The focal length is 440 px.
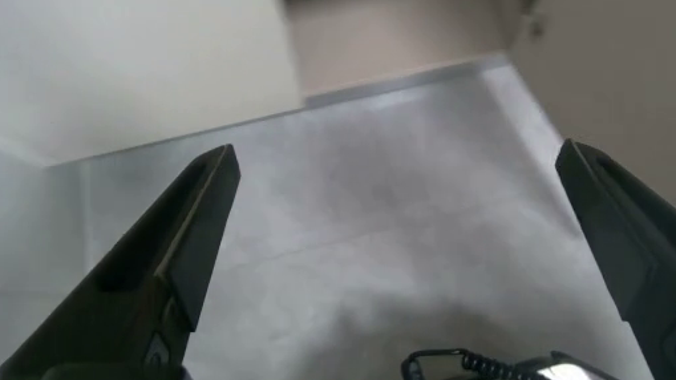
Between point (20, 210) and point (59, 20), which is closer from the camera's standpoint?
point (59, 20)

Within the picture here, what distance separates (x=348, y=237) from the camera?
73.5 centimetres

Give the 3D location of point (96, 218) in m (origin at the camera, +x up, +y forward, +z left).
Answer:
(-0.047, 0.745, 0.399)

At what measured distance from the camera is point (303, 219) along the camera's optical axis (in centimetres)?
74.3

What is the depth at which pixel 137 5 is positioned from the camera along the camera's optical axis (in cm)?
43.3

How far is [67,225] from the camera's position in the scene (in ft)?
2.379

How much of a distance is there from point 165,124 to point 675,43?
26.02 inches

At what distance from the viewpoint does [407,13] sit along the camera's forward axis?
0.698 metres

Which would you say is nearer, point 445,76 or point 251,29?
point 251,29

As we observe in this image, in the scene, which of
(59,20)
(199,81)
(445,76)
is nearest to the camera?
(59,20)

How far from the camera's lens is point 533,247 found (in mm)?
741

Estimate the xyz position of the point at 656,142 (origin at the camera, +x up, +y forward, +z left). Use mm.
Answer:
(51, 445, -347)

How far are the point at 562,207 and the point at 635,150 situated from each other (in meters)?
0.288

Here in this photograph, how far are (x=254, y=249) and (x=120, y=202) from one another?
23.9 centimetres

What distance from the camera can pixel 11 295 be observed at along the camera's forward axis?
1.970 feet

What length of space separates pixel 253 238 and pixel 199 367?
0.693 ft

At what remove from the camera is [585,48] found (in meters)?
0.497

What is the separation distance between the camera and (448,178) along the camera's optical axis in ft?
2.476

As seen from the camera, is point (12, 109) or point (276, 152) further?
point (276, 152)

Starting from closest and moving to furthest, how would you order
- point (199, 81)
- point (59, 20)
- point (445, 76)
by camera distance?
point (59, 20) < point (199, 81) < point (445, 76)

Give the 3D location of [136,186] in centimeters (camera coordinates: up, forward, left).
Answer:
(0.6, 75.6, 34.0)

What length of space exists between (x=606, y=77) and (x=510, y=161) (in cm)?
29.0

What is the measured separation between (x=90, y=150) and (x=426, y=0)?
23.67 inches
